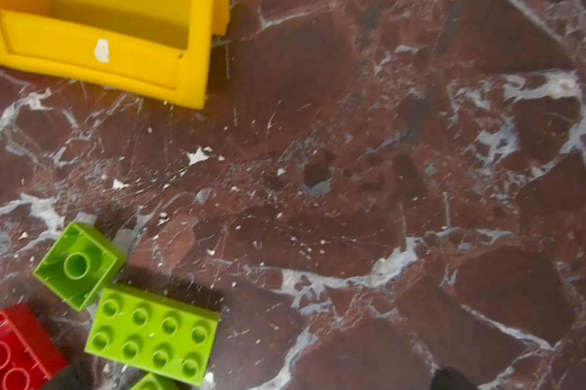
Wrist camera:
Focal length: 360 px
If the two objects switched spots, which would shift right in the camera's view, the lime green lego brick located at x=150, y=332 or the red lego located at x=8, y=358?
The red lego
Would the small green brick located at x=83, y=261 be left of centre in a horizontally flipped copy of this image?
No
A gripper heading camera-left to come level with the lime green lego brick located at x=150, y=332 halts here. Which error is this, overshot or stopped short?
Stopped short
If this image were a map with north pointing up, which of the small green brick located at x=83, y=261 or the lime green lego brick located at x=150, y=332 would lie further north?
The small green brick
